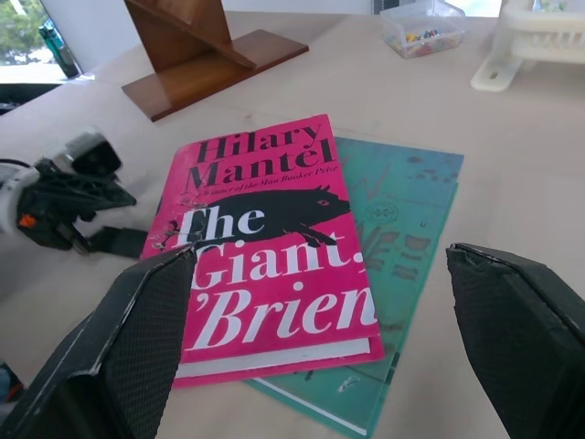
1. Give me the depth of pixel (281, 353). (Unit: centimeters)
18.6
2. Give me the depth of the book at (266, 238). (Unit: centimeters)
24.3
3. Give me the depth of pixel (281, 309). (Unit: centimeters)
20.2
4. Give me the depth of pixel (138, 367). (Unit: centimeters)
6.5
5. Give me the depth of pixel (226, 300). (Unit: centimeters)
21.4
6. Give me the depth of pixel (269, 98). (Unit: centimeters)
49.6
